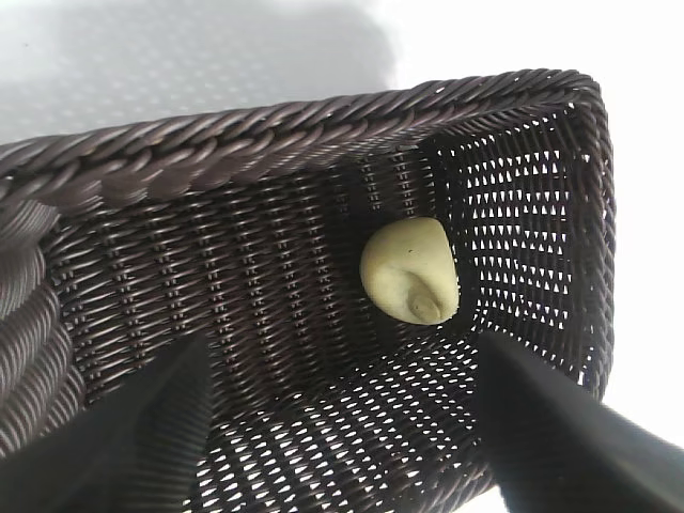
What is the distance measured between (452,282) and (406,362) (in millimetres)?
59

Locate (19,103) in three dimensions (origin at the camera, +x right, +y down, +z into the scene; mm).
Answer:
(-134, -57, 227)

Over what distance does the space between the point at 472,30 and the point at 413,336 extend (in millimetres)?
189

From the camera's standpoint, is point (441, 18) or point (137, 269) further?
point (441, 18)

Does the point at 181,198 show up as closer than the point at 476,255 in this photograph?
Yes

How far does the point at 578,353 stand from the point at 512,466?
20.5 centimetres

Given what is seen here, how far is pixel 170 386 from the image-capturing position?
9.2 cm

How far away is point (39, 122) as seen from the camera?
9.12 inches

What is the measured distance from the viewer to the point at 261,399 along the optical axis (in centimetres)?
28.9

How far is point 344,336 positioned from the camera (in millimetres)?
310

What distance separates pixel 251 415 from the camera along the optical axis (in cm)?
28.5

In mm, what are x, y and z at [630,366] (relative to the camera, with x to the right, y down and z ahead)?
(236, 104, 467)

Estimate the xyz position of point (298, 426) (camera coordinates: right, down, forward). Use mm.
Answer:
(-25, 93, 280)

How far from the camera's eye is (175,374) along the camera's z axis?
9.6 centimetres

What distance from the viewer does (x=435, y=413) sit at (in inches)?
11.28

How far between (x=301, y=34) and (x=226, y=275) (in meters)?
0.13

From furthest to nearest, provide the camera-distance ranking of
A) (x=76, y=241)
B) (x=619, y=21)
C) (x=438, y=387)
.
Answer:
(x=619, y=21)
(x=438, y=387)
(x=76, y=241)

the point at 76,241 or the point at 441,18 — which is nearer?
the point at 76,241

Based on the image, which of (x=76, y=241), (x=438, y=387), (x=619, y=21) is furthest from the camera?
(x=619, y=21)

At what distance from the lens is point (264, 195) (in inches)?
10.86

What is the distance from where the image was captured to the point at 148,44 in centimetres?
24.8

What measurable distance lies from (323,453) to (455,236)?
0.15 metres

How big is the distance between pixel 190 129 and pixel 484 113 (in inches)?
4.82
